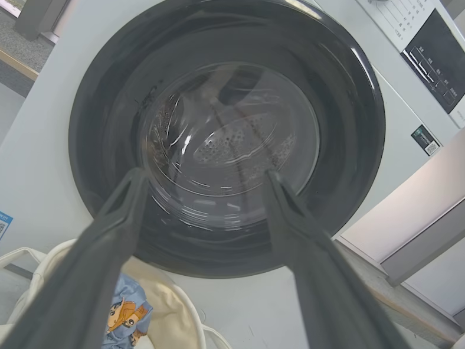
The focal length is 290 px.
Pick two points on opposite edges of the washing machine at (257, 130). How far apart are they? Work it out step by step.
Physical size ≈ 60.1 cm
Endpoints: (63, 33), (386, 196)
Size in the image = √((386 - 63)² + (196 - 33)²) = 362 px
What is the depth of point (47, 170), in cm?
46.7
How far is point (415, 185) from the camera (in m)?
1.70
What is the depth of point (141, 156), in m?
0.48
